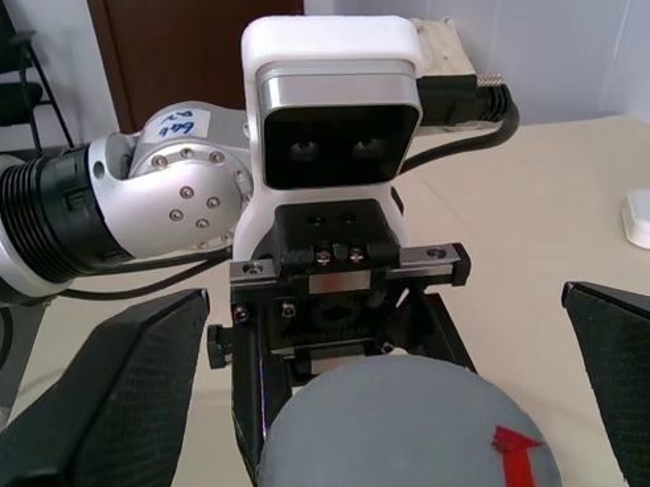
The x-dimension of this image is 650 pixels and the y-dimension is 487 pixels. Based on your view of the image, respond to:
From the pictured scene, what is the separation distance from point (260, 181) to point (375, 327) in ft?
0.202

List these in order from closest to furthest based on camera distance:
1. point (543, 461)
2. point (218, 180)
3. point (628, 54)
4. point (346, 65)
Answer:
1. point (543, 461)
2. point (346, 65)
3. point (218, 180)
4. point (628, 54)

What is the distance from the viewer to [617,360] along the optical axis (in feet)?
0.269

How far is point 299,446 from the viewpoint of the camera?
75 mm

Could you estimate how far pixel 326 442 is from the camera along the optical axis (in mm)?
73

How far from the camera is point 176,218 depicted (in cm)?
23.0

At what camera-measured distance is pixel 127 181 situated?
8.83 inches

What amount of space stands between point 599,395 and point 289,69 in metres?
0.099

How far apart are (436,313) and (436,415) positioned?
0.089 m

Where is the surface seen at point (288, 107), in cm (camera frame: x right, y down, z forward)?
(-0.8, -3.3, 12.6)

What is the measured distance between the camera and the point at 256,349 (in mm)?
155

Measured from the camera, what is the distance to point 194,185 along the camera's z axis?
22.1cm

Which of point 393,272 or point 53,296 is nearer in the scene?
point 393,272

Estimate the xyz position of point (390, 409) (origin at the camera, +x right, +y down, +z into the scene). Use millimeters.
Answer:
(10, 25, 77)

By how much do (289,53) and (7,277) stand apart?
0.583 feet

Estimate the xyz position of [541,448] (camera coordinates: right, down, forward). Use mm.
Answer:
(33, 32, 77)

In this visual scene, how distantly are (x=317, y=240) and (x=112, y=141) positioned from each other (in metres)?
0.127

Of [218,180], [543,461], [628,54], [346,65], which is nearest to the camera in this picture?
[543,461]

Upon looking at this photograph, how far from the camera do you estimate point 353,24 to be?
0.438ft

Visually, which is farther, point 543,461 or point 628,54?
point 628,54

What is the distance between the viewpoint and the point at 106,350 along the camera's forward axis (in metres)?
0.072

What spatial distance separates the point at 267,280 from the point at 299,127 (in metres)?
0.048
